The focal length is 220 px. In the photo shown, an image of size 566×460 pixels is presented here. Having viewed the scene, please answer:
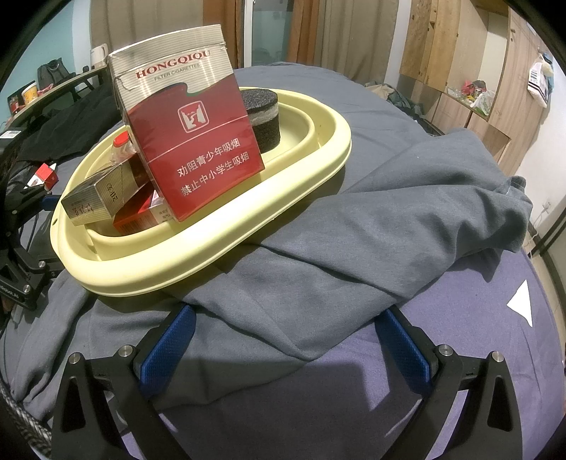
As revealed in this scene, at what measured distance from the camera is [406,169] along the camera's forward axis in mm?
140

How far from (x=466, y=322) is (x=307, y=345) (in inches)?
4.97

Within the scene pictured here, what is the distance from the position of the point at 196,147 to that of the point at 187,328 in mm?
93

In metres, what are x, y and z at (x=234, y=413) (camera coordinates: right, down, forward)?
(-0.024, 0.087, 0.089)

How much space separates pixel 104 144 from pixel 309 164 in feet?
0.88

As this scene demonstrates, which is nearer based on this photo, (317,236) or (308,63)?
(317,236)

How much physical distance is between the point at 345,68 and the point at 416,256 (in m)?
1.92

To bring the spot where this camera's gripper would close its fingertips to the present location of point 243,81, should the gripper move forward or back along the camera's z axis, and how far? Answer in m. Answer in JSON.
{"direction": "forward", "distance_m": 0.281}

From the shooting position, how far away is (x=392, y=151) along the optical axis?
0.22m

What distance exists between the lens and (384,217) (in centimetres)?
11.8

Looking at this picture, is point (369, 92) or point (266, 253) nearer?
point (266, 253)

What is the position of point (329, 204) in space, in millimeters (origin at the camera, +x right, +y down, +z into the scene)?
(30, -25, 134)

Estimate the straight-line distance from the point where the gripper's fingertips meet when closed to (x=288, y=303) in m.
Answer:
0.02

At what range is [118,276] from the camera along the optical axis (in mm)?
82

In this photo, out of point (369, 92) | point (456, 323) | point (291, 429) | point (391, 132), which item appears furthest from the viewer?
point (369, 92)

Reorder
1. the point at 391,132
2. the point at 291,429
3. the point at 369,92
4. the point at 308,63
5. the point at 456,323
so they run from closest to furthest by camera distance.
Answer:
the point at 291,429 → the point at 456,323 → the point at 391,132 → the point at 369,92 → the point at 308,63

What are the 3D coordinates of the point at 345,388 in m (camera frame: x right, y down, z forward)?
(0.034, 0.077, 0.099)

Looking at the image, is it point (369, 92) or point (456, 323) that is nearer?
point (456, 323)

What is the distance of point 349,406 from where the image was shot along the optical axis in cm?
9.3

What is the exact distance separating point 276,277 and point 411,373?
8.3 centimetres

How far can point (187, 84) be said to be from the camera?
8.3 centimetres

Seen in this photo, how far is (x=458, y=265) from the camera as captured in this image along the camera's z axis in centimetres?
14.6

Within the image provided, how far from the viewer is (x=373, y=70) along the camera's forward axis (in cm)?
132.8

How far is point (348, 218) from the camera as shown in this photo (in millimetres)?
124

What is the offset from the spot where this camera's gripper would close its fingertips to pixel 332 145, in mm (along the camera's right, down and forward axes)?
(32, -101, 3)

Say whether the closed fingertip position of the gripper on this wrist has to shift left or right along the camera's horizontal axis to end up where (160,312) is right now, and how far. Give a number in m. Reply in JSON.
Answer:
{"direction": "left", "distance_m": 0.071}

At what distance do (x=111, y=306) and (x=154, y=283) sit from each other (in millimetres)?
62
